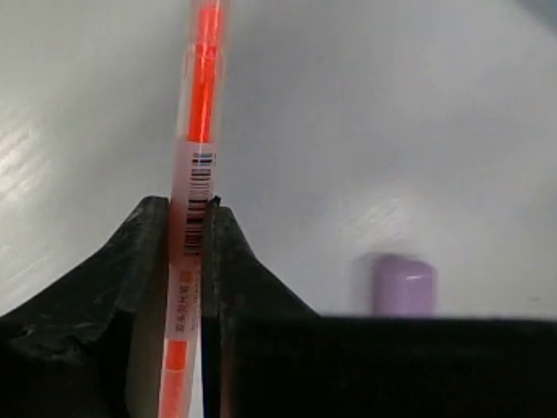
Q1. Between the point at (65, 195) and the pen at (203, 59), which is nearer the lens?
A1. pen at (203, 59)

Q2. Estimate, in the real 3D scene, the distance from the point at (65, 195) to the pen at (203, 59). In millimeters, please. Roughly is fine.
A2. 136

Q3. i need the depth for the point at (107, 122)
In millimeters, please. Roughly is fine.
A3. 251

Q4. Determine the additional camera distance of the point at (393, 189) over the point at (137, 396). In millimeters, please. Roughly is fine.
A4. 212

Q5. How far is the point at (366, 25) from where the picture was taken (millimeters)? Roughly is fine.
A5. 283

Q6. Check if the point at (127, 352) is closer to camera than the point at (265, 49).
A6. yes

Q7. how far the point at (265, 49) from the point at (127, 352)
In millimeters, please. Roughly is fine.
A7. 215

